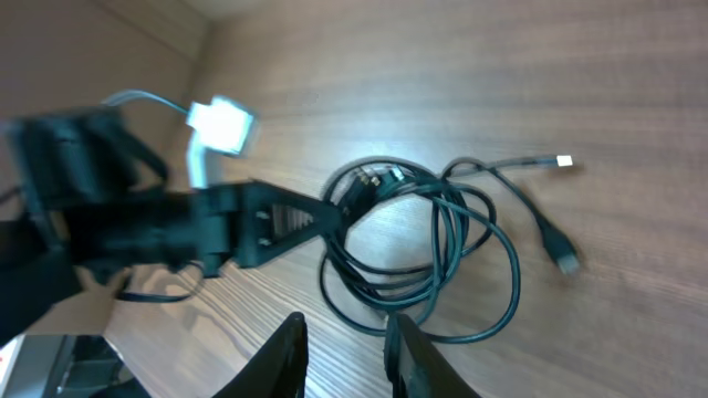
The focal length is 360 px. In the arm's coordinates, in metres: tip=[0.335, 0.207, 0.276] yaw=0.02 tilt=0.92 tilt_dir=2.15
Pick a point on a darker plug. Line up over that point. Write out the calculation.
Darker plug: at (564, 260)
Going straight down, the gripper lands at: (532, 319)
Gap right in the picture ≈ 0.033 m
Gap up in the picture ≈ 0.047 m
Picture right, in the arm's axes = (cos(yaw), sin(yaw)) = (cos(0.02), sin(0.02)) = (1.000, 0.020)
Picture up, in the arm's axes = (-sin(yaw), cos(yaw)) = (-0.020, 1.000)
Move = gap right · picture right + gap up · picture up = 0.033 · (1.000, 0.020) + 0.047 · (-0.020, 1.000) = (0.032, 0.048) m
Goal = tip + move = (0.335, 0.207) + (0.032, 0.048) = (0.367, 0.255) m
Length of the move = √(0.032² + 0.048²) = 0.058 m
Lined up before the move (within 0.02 m)? 0.058 ≥ 0.02, so no
